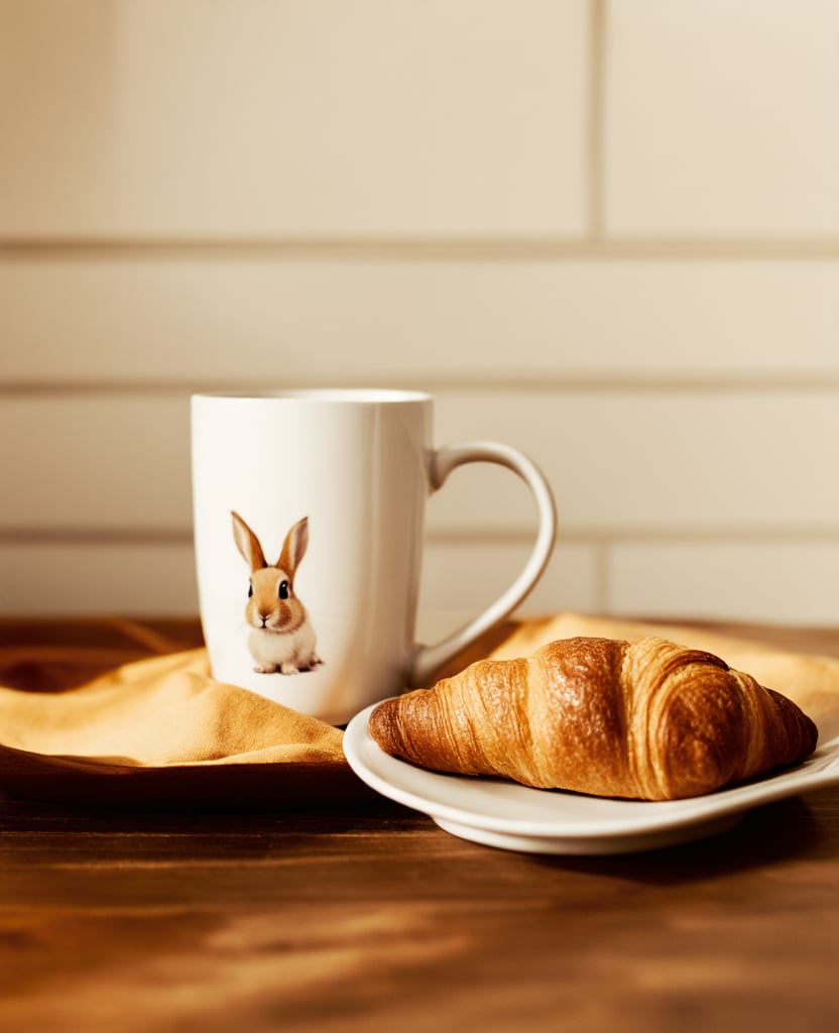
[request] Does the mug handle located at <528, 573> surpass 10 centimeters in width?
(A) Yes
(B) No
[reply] B
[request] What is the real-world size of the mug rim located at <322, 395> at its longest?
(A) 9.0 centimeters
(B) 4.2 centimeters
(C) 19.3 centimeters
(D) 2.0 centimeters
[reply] A
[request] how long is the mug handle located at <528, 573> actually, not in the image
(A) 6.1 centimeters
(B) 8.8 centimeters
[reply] B
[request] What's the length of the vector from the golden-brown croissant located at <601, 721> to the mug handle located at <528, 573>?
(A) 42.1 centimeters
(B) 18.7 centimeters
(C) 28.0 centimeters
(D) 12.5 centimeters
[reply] D
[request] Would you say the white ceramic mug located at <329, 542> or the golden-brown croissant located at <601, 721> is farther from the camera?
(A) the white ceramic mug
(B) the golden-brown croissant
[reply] A
